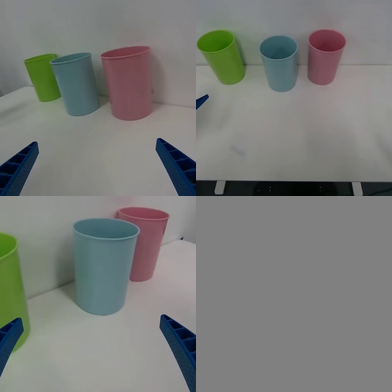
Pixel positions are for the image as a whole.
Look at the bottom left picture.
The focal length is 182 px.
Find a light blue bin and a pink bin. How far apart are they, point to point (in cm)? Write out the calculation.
Light blue bin: pixel (104, 267), depth: about 41.9 cm
Pink bin: pixel (145, 242), depth: about 56.3 cm
Offset in the image plane: about 15.8 cm
Depth offset = 56.3 - 41.9 = 14.4 cm
Distance = sqrt(offset in the image plane^2 + depth offset^2) = sqrt(15.8^2 + 14.4^2) = 21.4 cm
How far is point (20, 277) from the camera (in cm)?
36.2
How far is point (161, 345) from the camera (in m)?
0.41
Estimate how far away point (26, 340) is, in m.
0.41
